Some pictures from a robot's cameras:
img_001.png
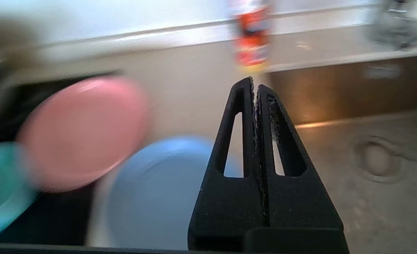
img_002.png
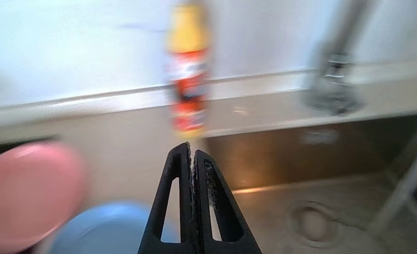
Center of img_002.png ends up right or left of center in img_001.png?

right

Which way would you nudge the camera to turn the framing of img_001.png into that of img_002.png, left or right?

right

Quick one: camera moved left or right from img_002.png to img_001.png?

left

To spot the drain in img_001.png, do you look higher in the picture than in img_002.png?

yes

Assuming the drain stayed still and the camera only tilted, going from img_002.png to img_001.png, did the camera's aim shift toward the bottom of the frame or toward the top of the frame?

toward the bottom of the frame

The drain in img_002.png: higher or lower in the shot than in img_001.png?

lower

